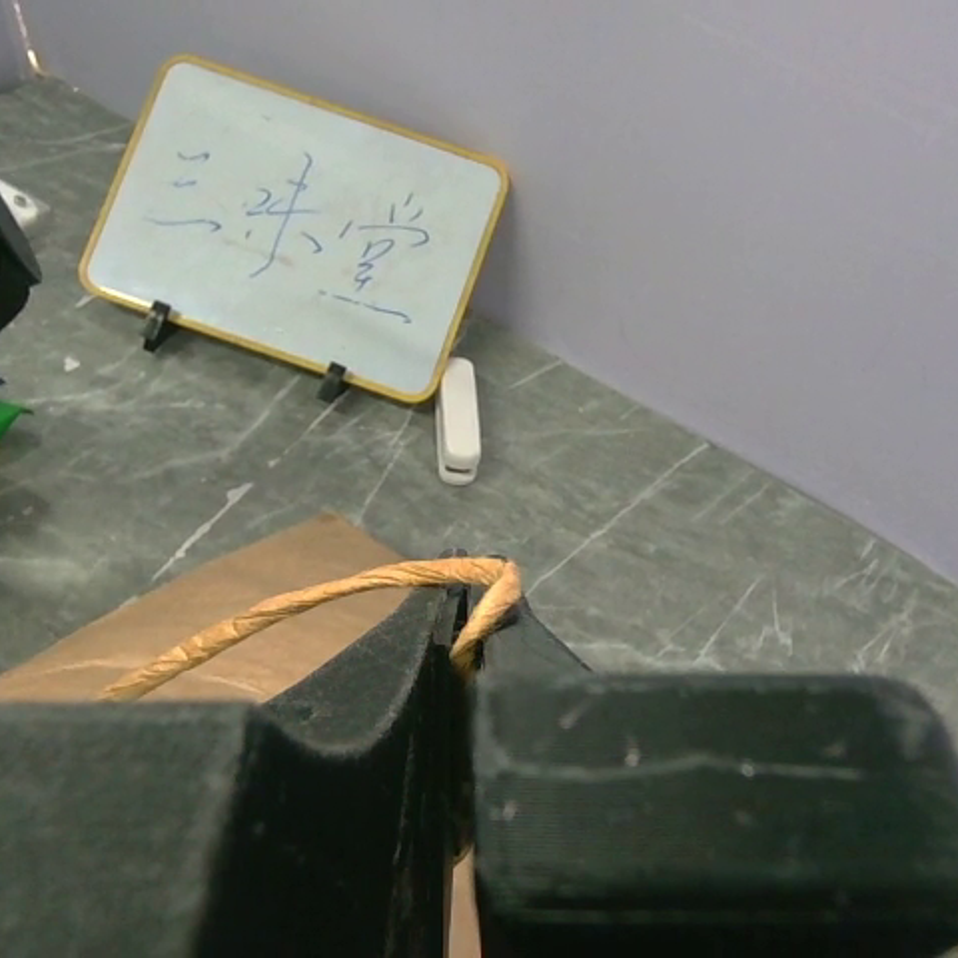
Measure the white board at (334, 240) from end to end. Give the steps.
Actual span ≈ 29.6 cm
Edges: (120, 168), (470, 287)
Span in pixels = √((470 − 120)² + (287 − 168)²) = 370 px
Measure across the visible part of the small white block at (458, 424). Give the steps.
Actual span ≈ 10.4 cm
Edges: (458, 358), (458, 483)
Span in pixels = 483 − 358 = 125 px
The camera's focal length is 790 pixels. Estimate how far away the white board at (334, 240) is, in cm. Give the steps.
Distance = focal length × actual span ÷ span in pixels = 790 × 29.6 ÷ 370 = 63.2 cm
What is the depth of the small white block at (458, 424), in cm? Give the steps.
Distance = focal length × actual span ÷ span in pixels = 790 × 10.4 ÷ 125 = 65.7 cm
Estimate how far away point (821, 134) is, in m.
0.498
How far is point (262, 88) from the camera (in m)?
0.635
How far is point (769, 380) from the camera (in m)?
0.634
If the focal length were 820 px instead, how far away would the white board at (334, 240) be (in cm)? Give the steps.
Distance = focal length × actual span ÷ span in pixels = 820 × 29.6 ÷ 370 = 65.6 cm
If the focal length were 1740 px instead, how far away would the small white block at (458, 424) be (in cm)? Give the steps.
Distance = focal length × actual span ÷ span in pixels = 1740 × 10.4 ÷ 125 = 144.8 cm
